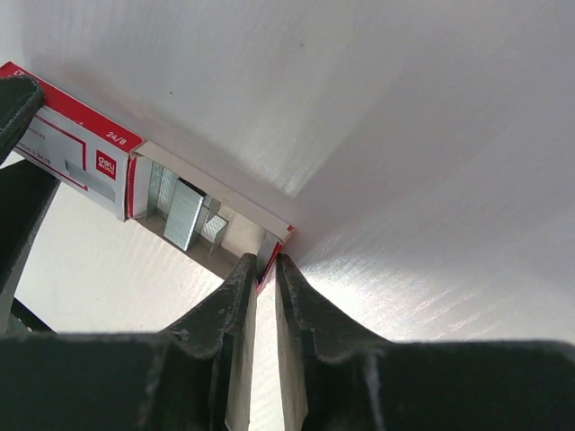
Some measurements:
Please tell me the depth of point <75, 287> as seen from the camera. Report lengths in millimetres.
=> 261
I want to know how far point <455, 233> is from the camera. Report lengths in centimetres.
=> 11.3
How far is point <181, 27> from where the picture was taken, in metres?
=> 0.115
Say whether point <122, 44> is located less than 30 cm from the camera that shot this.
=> yes
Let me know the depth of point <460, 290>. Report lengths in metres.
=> 0.123
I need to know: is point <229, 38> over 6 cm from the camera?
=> yes
